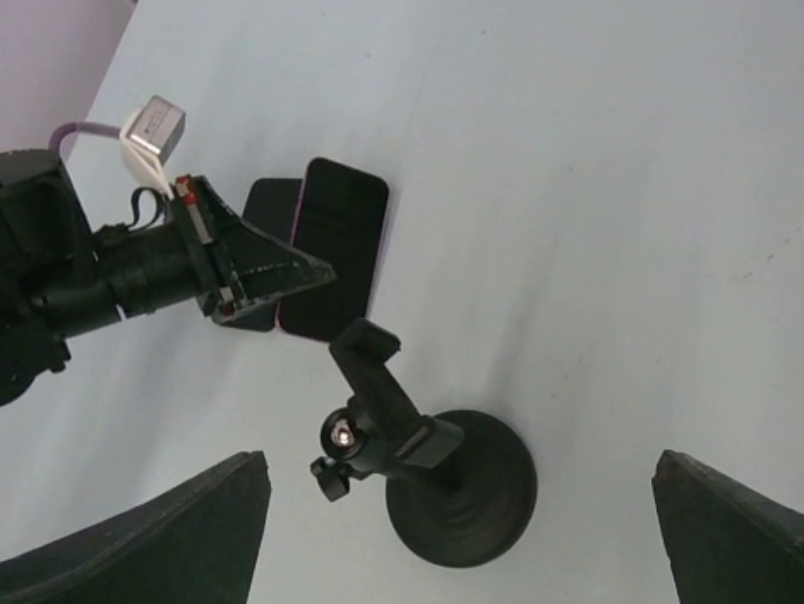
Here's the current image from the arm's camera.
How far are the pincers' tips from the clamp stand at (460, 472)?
roughly 0.332 m
